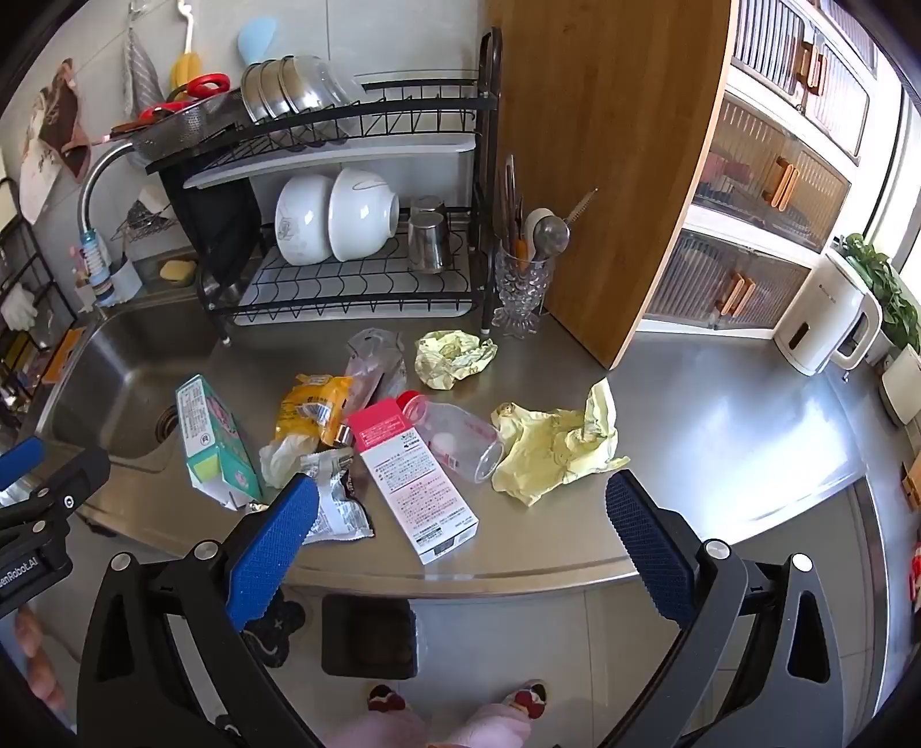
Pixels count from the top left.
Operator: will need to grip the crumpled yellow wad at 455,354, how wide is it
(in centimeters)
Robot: Around 6.2 cm across.
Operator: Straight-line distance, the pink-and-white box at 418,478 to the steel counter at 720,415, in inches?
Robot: Around 17.2 in.
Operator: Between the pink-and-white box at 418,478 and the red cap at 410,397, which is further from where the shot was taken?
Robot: It's the red cap.
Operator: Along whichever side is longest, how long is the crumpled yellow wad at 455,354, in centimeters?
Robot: It comes to about 9.0 cm.
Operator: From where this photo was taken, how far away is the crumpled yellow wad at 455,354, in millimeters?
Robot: I'd estimate 413 mm.
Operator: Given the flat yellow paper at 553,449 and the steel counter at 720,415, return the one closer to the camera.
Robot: That would be the flat yellow paper.
